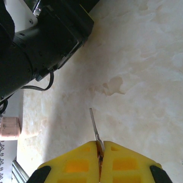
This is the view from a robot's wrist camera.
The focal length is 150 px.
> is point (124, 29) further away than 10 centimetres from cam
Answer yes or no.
Yes
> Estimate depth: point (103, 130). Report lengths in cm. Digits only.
23.4
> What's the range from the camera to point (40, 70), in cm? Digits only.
17.9
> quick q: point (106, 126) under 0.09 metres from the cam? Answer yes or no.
No
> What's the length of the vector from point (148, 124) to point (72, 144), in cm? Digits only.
17.6
